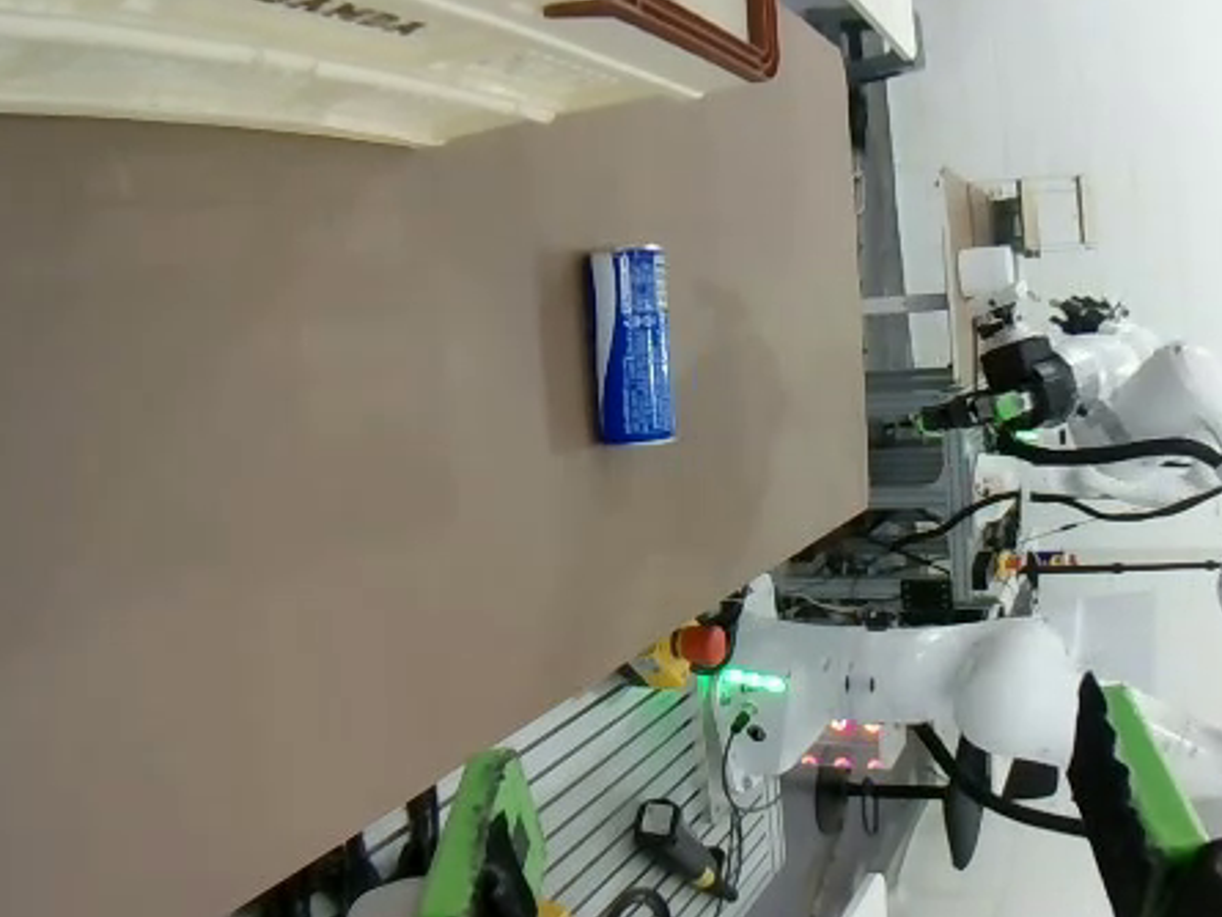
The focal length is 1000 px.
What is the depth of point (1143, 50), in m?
3.915
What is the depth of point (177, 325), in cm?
36.1
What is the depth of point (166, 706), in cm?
35.6
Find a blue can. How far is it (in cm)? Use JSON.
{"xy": [627, 278], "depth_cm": 64.1}
